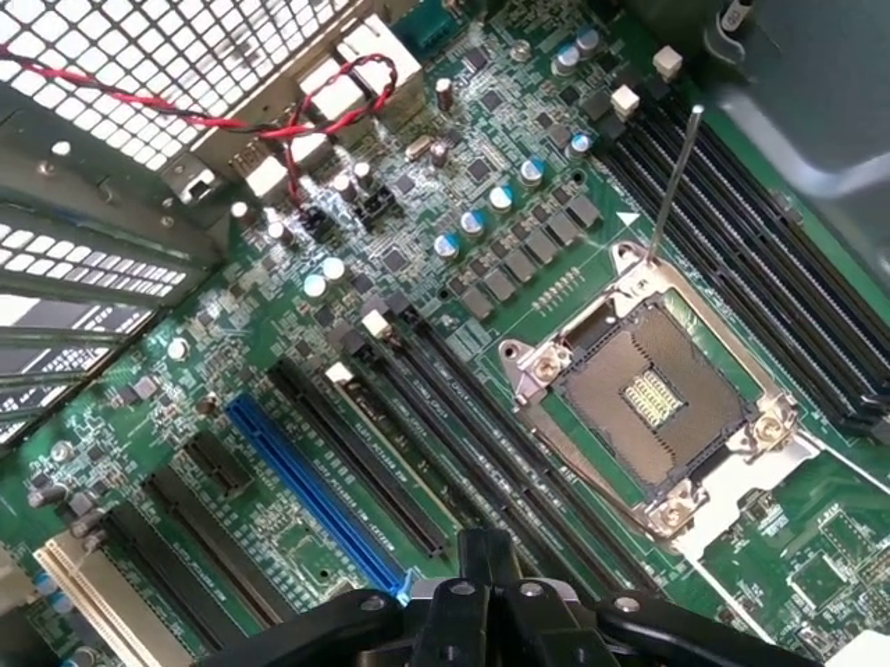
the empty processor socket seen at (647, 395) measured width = 6.0 cm
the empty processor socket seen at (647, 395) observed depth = 20.3 cm
